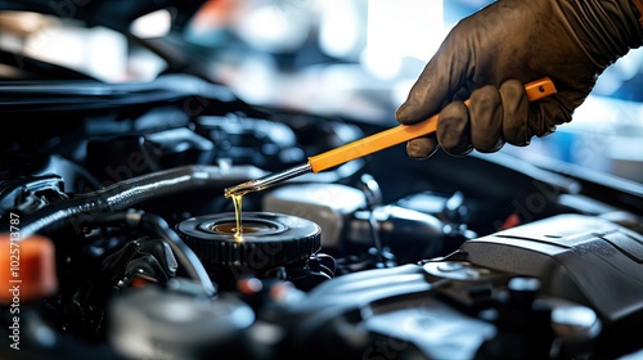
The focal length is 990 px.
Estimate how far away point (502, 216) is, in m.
0.965
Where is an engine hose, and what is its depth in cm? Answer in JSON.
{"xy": [131, 194], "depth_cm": 71.1}
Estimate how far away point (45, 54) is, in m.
0.902
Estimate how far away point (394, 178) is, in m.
1.055
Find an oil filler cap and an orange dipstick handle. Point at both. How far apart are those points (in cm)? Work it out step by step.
Oil filler cap: pixel (252, 242), depth ≈ 64.8 cm
Orange dipstick handle: pixel (404, 134), depth ≈ 76.5 cm
Offset across the image ≈ 13.4 cm
Depth offset = 76.5 − 64.8 = 11.7 cm
Total distance = √(offset across the image² + depth offset²) = √(13.4² + 11.7²) = 17.8 cm
